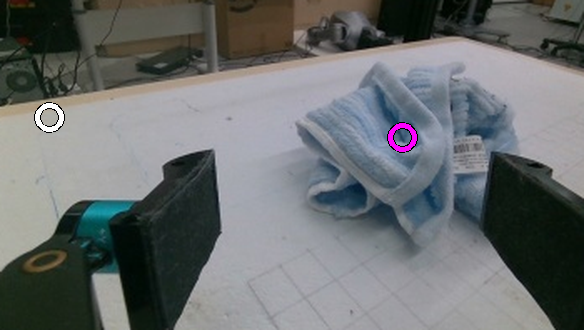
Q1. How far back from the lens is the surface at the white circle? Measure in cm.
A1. about 32.8 centimeters

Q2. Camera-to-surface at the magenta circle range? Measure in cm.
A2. about 23.7 centimeters

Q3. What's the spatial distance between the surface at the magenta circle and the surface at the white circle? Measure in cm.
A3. about 30.1 centimeters

